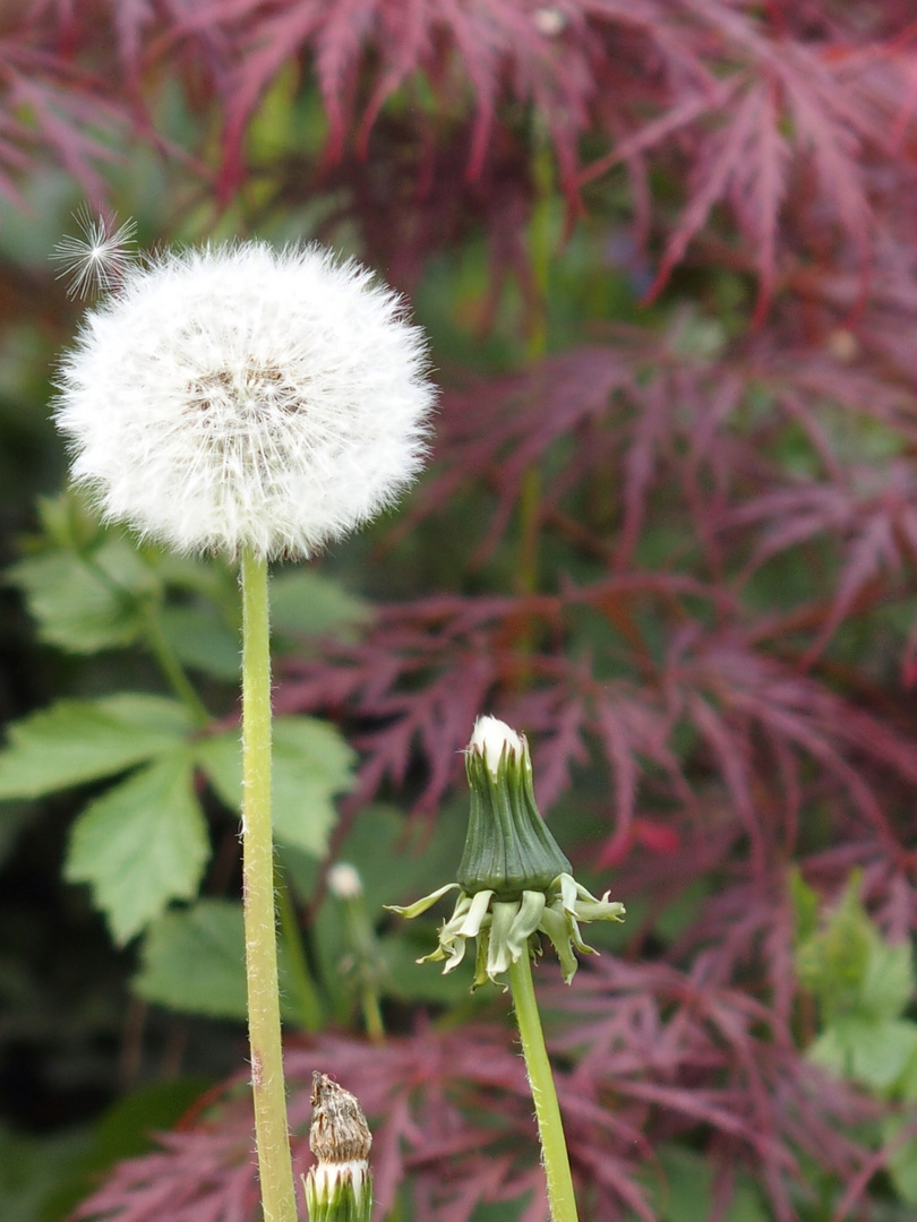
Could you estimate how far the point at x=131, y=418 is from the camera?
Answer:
226 millimeters
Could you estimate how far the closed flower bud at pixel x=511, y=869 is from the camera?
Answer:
204 millimeters
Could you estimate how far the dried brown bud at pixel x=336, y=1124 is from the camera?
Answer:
204 millimeters
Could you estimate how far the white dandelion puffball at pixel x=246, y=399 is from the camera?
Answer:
221 millimeters
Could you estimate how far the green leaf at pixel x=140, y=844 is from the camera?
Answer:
327 millimeters
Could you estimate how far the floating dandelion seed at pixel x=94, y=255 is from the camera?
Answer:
245 millimeters
